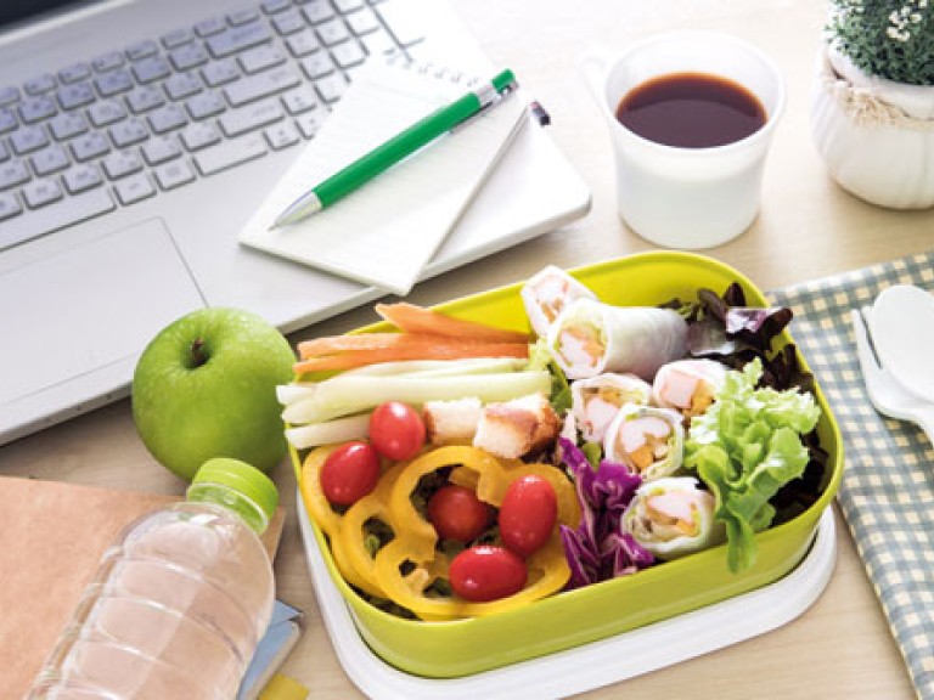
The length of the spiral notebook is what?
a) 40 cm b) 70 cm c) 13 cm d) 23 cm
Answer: c)
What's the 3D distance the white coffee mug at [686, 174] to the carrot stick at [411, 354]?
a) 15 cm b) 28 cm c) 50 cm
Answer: a)
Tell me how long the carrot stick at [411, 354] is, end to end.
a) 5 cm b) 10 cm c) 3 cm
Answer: b)
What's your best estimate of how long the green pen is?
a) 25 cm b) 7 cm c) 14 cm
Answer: c)
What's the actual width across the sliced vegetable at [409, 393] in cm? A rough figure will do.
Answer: 1 cm
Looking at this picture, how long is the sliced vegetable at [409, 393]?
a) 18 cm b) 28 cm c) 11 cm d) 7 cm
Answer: c)
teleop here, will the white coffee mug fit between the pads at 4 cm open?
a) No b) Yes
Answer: a)
